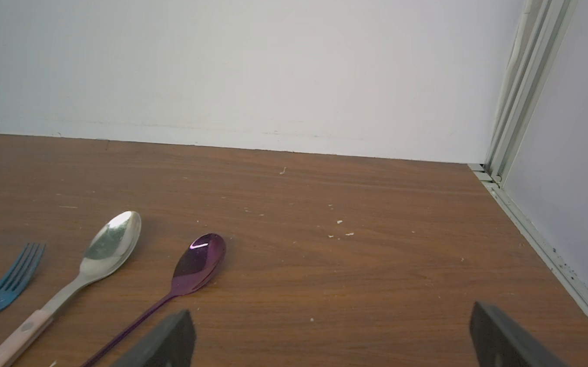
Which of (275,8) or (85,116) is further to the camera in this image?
(85,116)

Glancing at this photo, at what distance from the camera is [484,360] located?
8.8 cm

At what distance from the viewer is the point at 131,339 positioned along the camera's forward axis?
23.9 cm

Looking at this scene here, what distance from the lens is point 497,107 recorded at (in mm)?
454

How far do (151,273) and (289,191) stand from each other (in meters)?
0.184

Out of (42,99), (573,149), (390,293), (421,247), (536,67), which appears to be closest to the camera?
(390,293)

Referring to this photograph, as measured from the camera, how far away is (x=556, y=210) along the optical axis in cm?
37.4

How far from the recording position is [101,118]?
504 millimetres

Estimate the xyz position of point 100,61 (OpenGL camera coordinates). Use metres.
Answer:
(-0.296, 0.176, -0.459)

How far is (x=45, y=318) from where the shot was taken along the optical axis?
0.247 metres

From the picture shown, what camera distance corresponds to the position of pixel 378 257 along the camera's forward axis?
0.297m

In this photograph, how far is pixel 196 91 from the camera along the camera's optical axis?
1.540 feet

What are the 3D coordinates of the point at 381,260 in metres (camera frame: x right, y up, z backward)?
(0.089, -0.071, -0.294)

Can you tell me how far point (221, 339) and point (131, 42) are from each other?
41.6cm

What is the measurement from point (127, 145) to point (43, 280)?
0.275 m

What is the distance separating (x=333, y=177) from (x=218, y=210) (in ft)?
0.568

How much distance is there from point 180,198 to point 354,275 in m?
0.234

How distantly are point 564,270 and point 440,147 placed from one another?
22.7 cm

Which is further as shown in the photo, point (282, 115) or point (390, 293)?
point (282, 115)

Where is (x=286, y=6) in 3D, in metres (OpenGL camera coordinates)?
(-0.010, 0.237, -0.403)

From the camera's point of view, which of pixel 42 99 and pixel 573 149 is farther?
pixel 42 99

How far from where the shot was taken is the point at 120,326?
24.7cm

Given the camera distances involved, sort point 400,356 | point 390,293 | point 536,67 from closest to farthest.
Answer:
point 400,356 < point 390,293 < point 536,67
